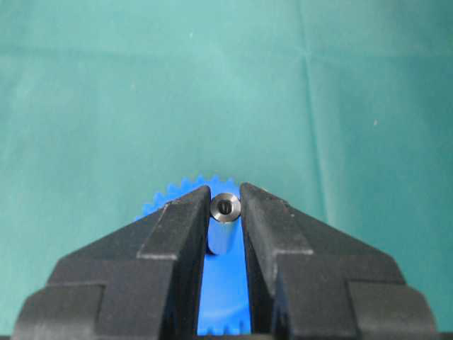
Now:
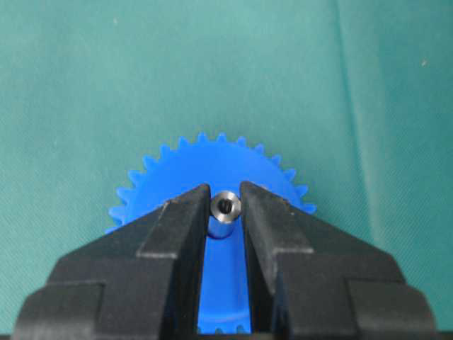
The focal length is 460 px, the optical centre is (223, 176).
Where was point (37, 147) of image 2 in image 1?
[69, 186]
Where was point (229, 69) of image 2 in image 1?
[222, 125]
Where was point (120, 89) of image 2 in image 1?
[135, 141]
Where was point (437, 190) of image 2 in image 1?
[384, 224]
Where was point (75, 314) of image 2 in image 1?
on the gripper
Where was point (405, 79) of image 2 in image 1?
[360, 135]
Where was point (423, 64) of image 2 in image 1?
[375, 123]
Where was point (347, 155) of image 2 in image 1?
[314, 195]
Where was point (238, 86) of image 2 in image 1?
[228, 139]
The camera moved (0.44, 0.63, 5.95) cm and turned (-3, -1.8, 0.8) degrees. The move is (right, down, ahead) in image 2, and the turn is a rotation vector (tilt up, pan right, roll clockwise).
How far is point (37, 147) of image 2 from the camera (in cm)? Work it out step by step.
Same point in image 1: (69, 186)
Lens distortion: small
With the camera's turn undone = (69, 186) rotated by (3, 1.8, -0.8) degrees = (85, 164)
Parallax in x = 85 - 37 = 48 px
Pixels from centre = 85 - 223 = -138 px
Depth = (focal length · move right - pixels from centre · move ahead) / parallax = (460 · 0.44 - (-138) · 5.95) / 48 = (202.4 - (-821.1)) / 48 = 1023.5 / 48 = 21.3 cm
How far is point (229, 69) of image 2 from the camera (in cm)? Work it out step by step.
Same point in image 1: (222, 125)
Lens distortion: small
With the camera's turn undone = (222, 125) rotated by (3, 1.8, -0.8) degrees = (236, 100)
Parallax in y = 100 - 69 = 31 px
Pixels from centre = 100 - 176 = -76 px
Depth = (focal length · move down - pixels from centre · move ahead) / parallax = (460 · 0.63 - (-76) · 5.95) / 31 = (289.8 - (-452.2)) / 31 = 742 / 31 = 23.9 cm
